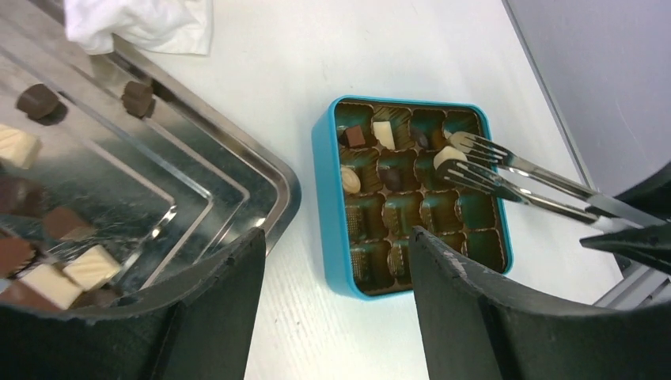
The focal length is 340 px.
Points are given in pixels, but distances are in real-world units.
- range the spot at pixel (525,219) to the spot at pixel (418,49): 25.9 cm.
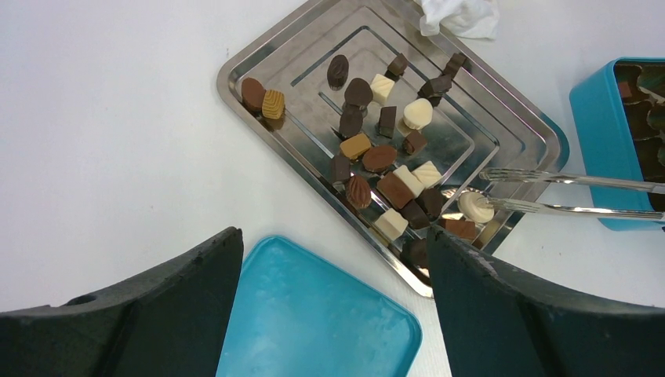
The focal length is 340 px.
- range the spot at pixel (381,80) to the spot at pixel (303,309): 25.7 cm.
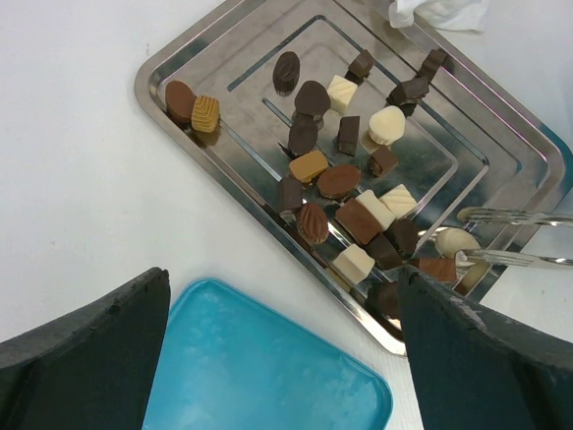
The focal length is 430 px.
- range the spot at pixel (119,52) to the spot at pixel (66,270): 20.1 cm.
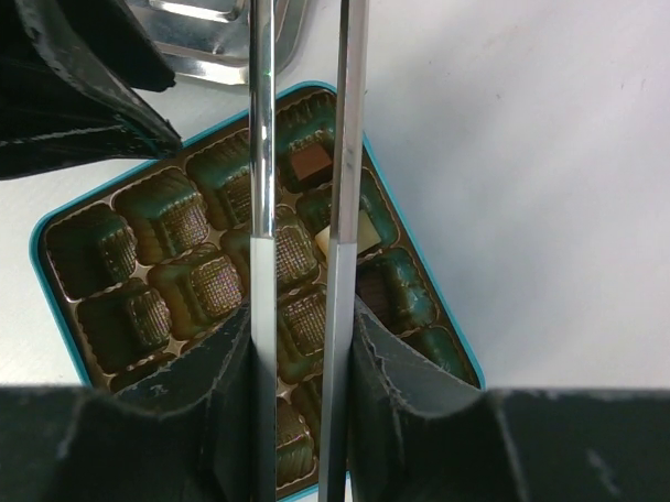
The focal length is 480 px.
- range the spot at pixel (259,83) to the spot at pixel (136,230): 17.5 cm.
